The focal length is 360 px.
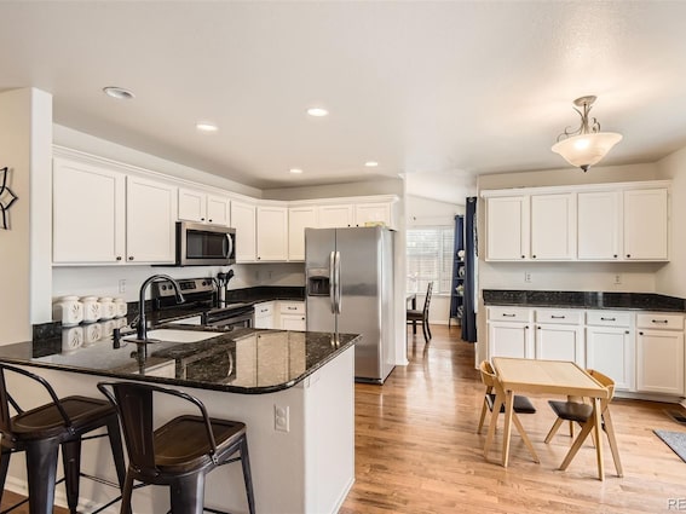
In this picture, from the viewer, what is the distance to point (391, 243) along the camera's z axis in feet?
15.1

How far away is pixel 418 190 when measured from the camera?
7.01 metres

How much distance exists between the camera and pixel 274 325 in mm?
4710

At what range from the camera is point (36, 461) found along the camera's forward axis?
5.48 ft

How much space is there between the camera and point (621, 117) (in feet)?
8.66

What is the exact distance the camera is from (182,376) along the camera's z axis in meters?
1.59

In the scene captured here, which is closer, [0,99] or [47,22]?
[47,22]

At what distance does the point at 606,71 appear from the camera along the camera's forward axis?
1971 mm

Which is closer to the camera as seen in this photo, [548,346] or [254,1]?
[254,1]

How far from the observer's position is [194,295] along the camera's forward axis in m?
4.12

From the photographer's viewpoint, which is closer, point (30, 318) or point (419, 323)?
point (30, 318)

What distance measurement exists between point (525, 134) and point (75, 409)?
361cm

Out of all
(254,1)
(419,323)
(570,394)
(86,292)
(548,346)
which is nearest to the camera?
(254,1)

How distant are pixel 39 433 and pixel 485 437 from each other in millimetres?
2798

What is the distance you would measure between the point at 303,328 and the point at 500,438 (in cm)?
254

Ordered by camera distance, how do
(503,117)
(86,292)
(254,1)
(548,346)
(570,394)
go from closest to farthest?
(254,1)
(570,394)
(503,117)
(86,292)
(548,346)

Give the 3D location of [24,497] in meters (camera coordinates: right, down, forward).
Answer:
(-1.87, 1.42, 2.22)

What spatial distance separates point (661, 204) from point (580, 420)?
263cm

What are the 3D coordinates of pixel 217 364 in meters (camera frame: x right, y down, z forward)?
(-0.60, 0.51, 1.75)

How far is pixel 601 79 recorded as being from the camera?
2.05 m

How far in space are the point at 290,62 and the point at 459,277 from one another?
21.0 ft

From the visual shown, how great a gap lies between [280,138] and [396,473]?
2.77 meters

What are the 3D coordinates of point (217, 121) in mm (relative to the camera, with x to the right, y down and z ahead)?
(-967, -1046, 2839)
